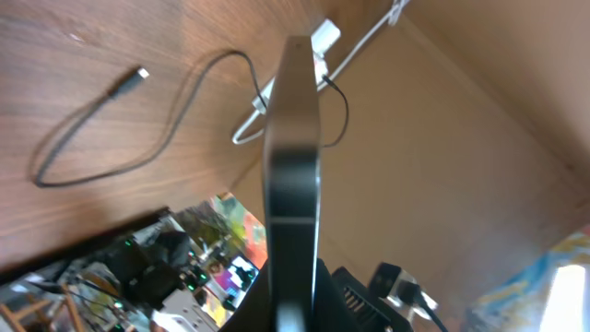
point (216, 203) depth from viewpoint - 100.5 in.
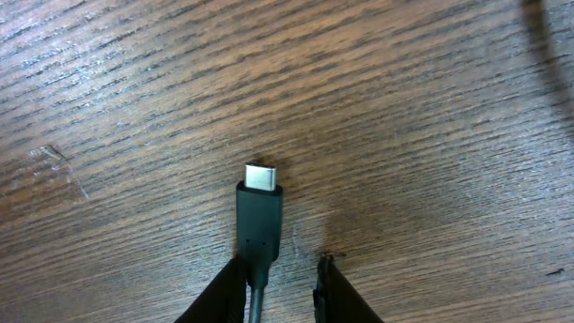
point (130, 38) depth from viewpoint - 2.7 in.
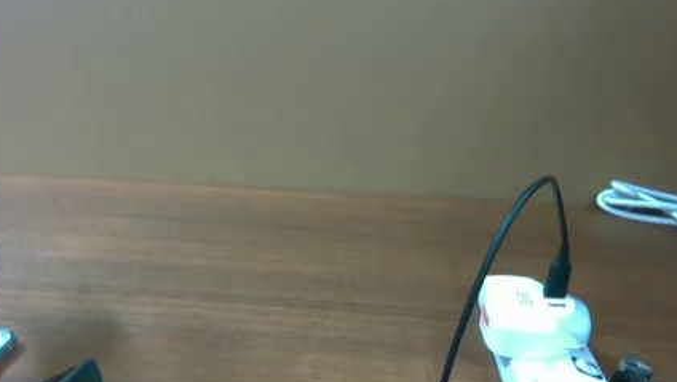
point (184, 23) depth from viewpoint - 22.5 in.
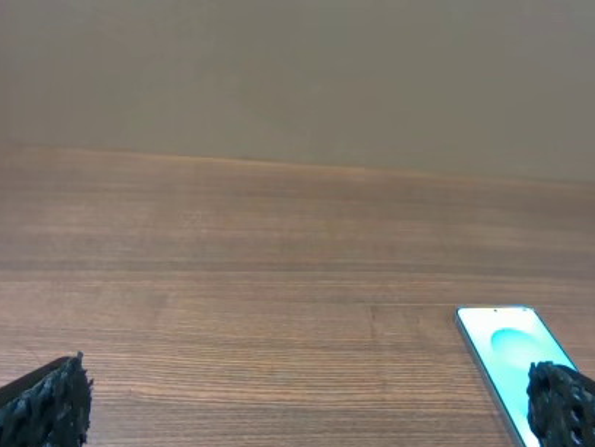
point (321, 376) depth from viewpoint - 12.7 in.
